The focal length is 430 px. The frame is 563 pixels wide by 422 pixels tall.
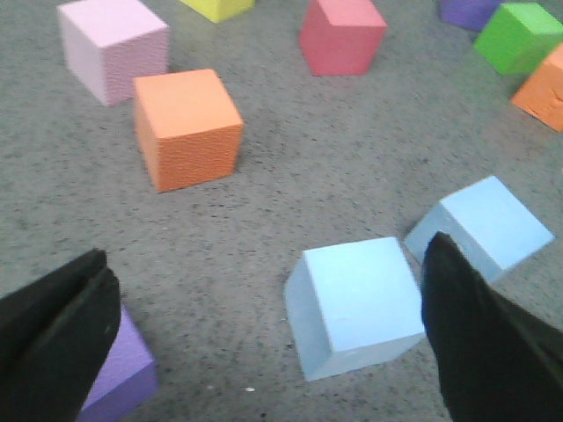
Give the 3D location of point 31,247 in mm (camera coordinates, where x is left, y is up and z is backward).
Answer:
(161, -36, -279)

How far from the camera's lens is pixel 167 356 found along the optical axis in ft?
0.837

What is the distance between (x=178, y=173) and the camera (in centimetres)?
31.2

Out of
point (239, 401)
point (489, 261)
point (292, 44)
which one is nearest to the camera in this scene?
point (239, 401)

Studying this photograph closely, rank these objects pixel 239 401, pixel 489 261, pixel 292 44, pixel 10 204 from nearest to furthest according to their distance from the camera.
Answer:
pixel 239 401 < pixel 489 261 < pixel 10 204 < pixel 292 44

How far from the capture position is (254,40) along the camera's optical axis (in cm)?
46.6

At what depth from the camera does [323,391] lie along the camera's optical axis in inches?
10.28

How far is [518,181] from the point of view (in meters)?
0.410

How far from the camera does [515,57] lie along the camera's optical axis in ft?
1.643

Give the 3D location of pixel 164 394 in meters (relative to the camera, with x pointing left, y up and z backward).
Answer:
(0.066, -0.113, -0.243)

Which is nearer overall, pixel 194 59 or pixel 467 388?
pixel 467 388

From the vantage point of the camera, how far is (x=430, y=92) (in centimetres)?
47.1

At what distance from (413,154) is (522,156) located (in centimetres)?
12.0

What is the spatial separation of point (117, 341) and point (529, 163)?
40.6 cm

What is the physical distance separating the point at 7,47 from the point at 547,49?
570mm

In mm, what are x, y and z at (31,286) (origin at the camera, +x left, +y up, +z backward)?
(43, -16, -75)

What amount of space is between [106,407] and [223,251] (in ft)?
0.417

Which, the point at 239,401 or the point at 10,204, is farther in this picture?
the point at 10,204

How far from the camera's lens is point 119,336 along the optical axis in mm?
199

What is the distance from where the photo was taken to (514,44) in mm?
499

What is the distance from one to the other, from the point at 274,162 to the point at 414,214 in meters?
0.125

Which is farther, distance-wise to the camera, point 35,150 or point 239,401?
point 35,150

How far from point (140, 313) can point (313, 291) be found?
0.361ft
